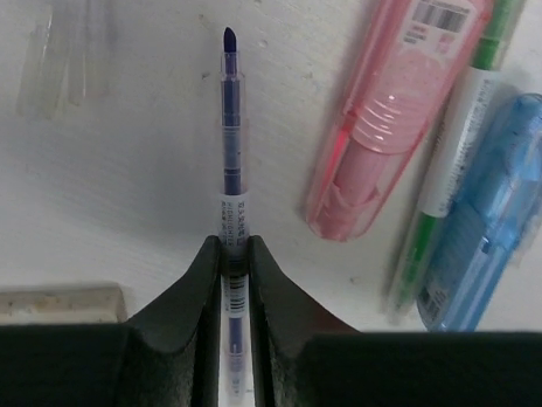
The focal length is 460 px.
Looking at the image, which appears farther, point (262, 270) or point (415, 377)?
point (262, 270)

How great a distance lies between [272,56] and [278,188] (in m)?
0.04

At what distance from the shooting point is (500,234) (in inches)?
5.65

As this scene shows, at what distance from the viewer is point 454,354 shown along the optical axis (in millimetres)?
34

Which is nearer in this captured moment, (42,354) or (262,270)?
(42,354)

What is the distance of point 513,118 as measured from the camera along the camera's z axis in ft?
0.44

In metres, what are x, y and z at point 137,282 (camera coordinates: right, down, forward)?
(-0.049, 0.029, 0.168)

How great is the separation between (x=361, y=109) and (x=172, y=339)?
8.4 centimetres

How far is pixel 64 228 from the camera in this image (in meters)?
0.15

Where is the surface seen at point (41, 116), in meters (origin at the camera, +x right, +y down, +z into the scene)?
(-0.068, -0.026, 0.131)

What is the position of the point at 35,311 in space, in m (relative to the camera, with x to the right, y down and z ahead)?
(-0.085, 0.039, 0.162)

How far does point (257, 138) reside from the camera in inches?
5.57

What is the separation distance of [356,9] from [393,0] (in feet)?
0.04

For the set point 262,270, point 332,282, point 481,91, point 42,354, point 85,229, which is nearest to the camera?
point 42,354

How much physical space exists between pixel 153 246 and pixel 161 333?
8.9 centimetres

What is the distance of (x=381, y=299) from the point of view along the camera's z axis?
0.600 feet

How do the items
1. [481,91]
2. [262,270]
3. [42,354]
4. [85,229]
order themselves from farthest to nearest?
[85,229]
[481,91]
[262,270]
[42,354]

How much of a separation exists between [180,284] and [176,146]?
54 millimetres

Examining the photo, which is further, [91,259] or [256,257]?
[91,259]

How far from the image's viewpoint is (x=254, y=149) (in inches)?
5.64

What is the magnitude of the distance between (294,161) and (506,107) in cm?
6.5

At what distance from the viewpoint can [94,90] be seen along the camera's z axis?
0.13m

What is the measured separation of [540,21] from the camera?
130 millimetres
